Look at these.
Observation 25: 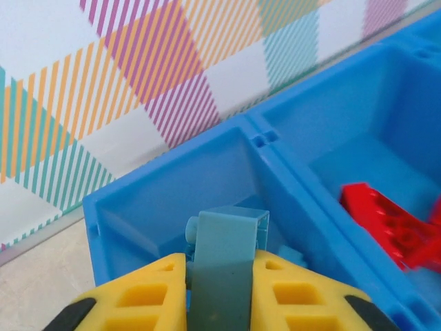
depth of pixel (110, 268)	0.18 m
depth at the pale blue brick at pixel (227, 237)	0.08 m
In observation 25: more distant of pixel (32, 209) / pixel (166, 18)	pixel (32, 209)
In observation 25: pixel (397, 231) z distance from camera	0.21 m
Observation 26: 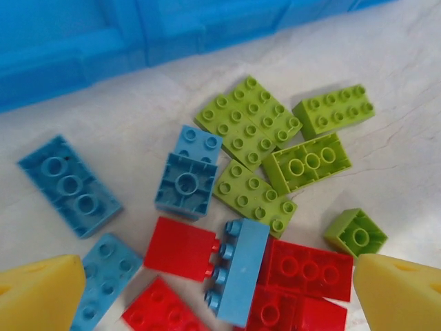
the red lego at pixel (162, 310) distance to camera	0.17 m
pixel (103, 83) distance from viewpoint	0.21 m
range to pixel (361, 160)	0.24 m
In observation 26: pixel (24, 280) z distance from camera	0.07 m
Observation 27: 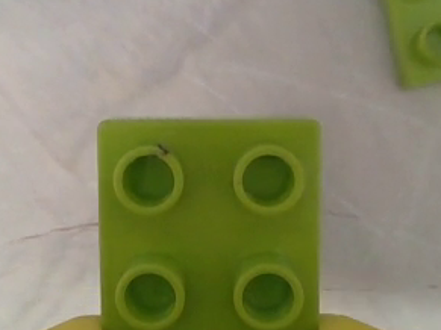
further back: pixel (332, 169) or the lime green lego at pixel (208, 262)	pixel (332, 169)
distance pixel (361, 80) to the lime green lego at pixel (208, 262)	0.08 m
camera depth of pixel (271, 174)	0.08 m
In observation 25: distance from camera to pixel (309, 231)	0.18 m
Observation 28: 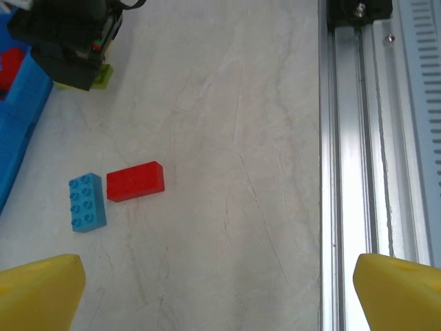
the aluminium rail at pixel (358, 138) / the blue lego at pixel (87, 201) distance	0.30 m
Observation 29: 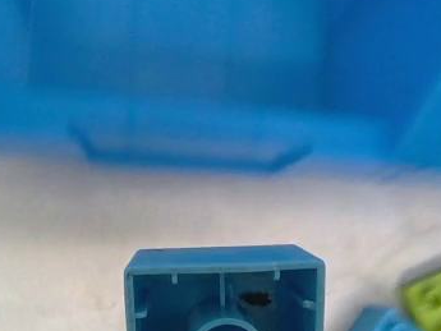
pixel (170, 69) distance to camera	0.21 m
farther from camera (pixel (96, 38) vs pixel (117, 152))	pixel (96, 38)
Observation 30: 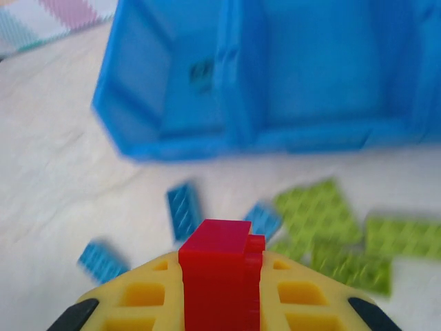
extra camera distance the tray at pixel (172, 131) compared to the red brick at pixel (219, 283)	0.30 m
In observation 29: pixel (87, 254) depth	0.19 m
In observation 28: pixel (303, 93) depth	0.31 m
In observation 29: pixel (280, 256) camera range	0.08 m
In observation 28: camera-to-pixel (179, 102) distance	0.35 m
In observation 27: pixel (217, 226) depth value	0.08 m
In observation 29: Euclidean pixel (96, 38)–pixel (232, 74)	0.06 m
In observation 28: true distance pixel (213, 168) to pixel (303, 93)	0.13 m
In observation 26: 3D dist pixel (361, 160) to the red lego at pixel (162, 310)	0.21 m
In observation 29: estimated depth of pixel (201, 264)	0.08 m
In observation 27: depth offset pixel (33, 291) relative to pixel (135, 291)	0.07 m
